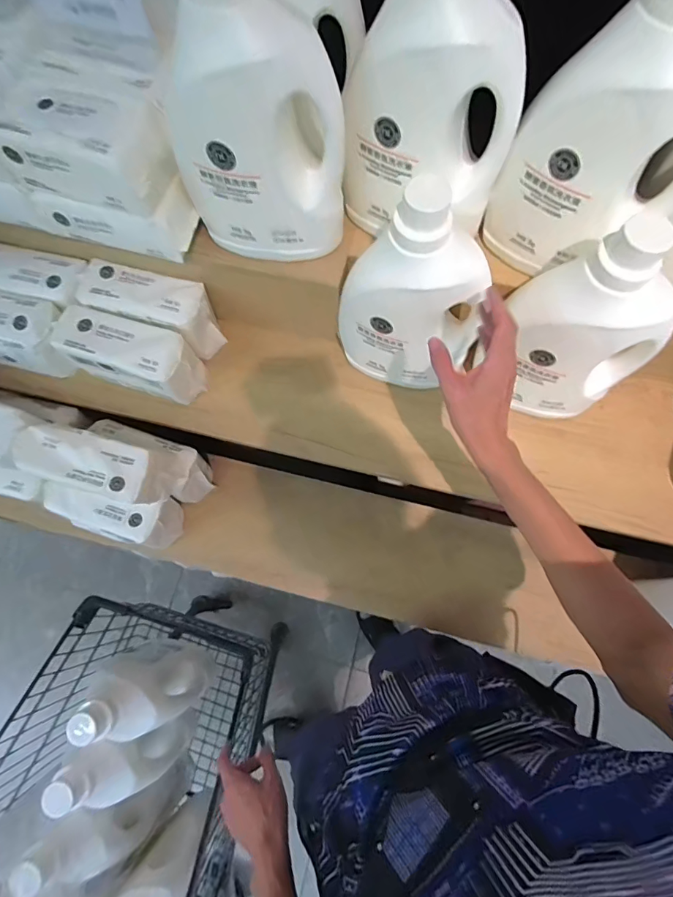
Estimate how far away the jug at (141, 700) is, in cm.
78.5
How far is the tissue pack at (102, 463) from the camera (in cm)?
63.3
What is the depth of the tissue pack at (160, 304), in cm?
68.6
